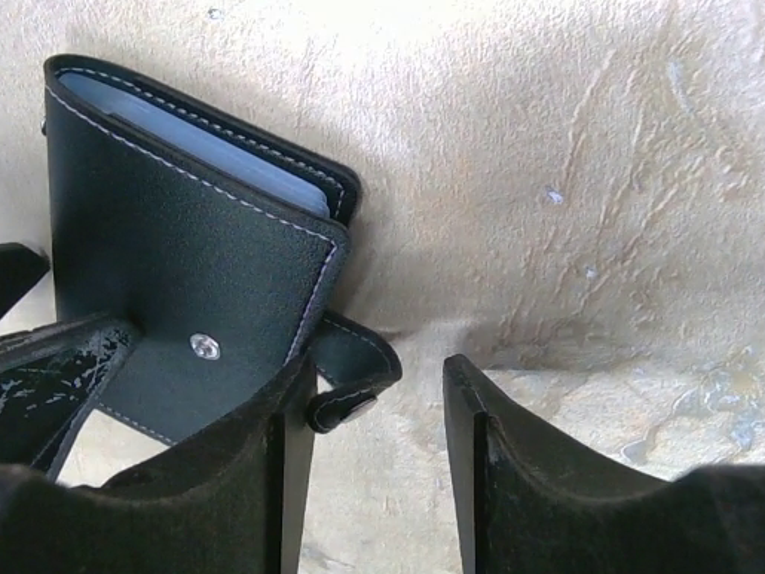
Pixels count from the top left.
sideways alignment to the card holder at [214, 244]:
3.7 centimetres to the left.
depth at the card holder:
13.0 centimetres.
